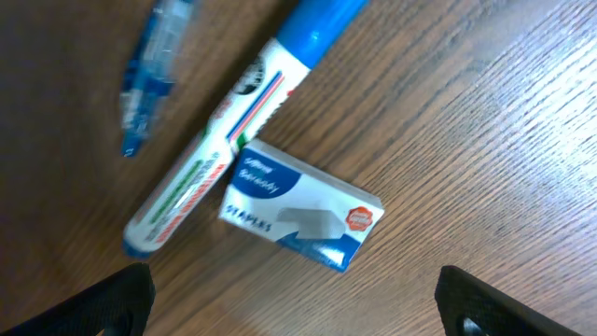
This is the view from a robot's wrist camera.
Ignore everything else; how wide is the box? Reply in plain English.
1.2 inches, roughly.

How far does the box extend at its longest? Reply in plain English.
I'd put the box at 2.0 inches.

